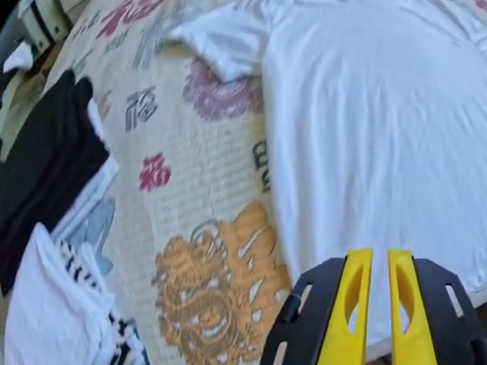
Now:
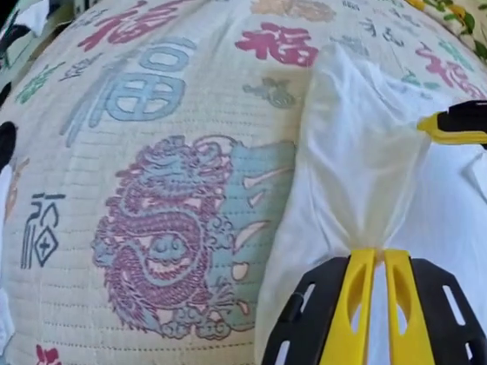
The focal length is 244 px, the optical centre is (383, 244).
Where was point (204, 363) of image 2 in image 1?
[252, 122]
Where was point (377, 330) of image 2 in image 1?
[342, 99]
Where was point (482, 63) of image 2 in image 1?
out of view
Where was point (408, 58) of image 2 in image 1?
out of view
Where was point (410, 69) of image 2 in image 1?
out of view
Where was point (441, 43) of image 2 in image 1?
out of view
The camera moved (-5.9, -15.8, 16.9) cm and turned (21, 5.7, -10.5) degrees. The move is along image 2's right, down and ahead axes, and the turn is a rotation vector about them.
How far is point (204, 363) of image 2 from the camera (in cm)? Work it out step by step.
Match in image 1: (252, 122)
Lens distortion: too large to triangulate
Depth: about 11.8 cm
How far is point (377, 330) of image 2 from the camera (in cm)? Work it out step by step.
Match in image 1: (342, 99)
Lens distortion: too large to triangulate
Depth: about 18.3 cm
